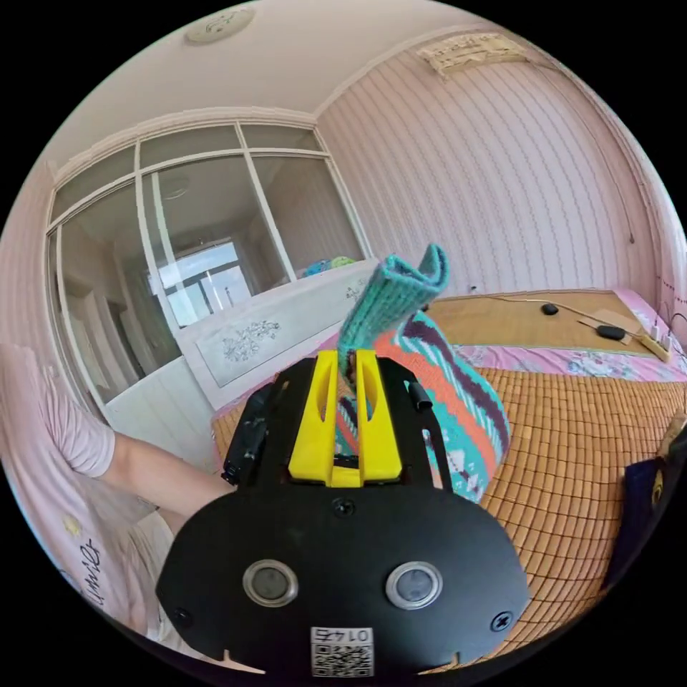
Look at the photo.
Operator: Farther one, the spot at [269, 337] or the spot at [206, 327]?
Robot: spot at [269, 337]
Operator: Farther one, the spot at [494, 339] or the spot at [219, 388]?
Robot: spot at [219, 388]
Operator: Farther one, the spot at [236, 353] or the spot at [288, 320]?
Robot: spot at [288, 320]
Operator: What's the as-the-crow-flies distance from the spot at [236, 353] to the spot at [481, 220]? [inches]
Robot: 79.1
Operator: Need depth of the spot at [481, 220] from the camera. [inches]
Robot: 44.1
